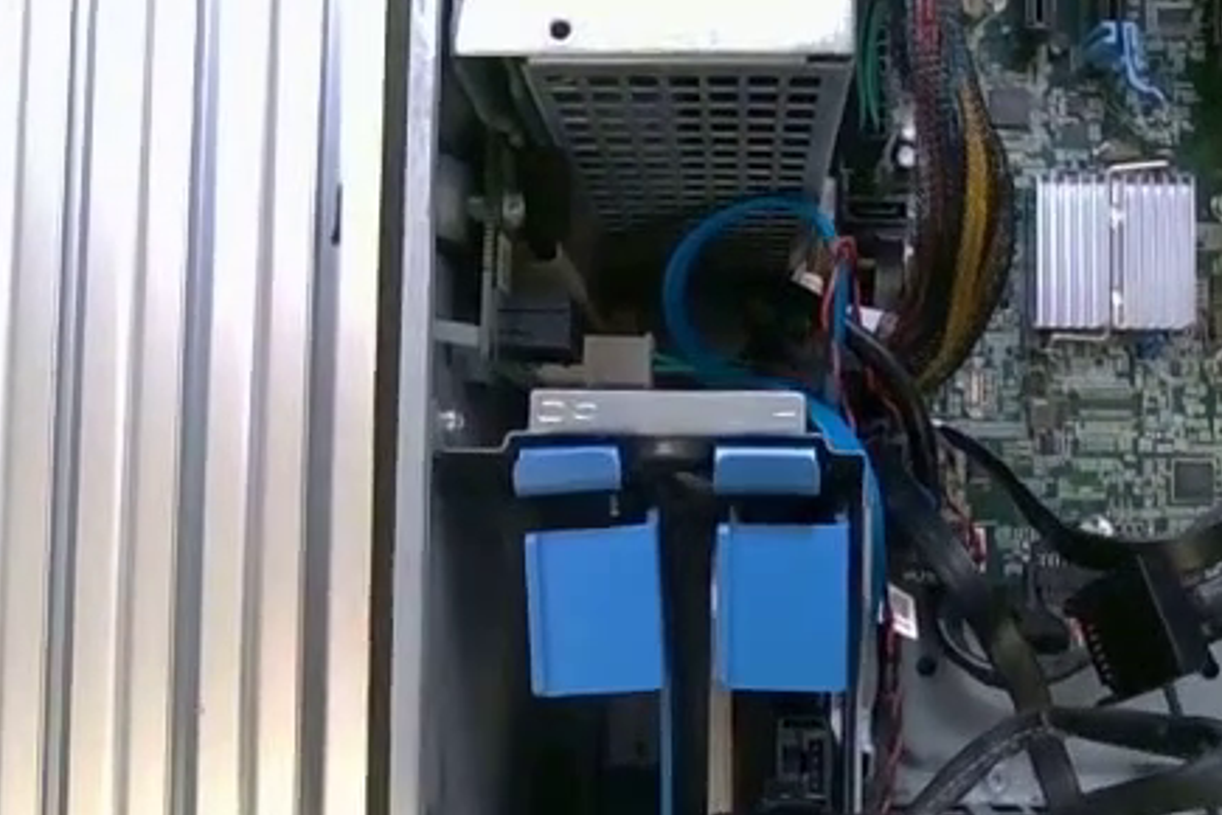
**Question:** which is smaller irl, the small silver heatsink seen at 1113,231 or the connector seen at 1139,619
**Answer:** the connector

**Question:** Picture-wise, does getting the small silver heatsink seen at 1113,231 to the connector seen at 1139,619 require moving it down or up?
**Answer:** down

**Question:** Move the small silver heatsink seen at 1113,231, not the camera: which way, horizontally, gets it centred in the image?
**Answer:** left

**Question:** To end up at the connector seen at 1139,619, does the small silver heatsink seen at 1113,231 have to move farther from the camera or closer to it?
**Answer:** closer

